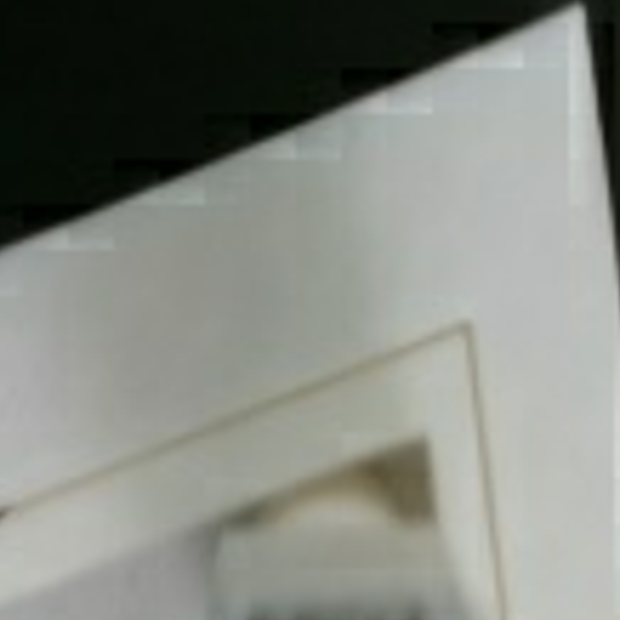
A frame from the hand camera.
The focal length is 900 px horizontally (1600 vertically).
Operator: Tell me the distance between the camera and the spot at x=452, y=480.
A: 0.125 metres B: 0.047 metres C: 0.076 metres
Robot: A: 0.125 metres
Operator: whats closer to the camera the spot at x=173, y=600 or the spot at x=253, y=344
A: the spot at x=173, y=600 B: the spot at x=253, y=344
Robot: B: the spot at x=253, y=344
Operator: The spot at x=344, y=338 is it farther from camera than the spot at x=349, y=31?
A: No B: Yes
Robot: A: No
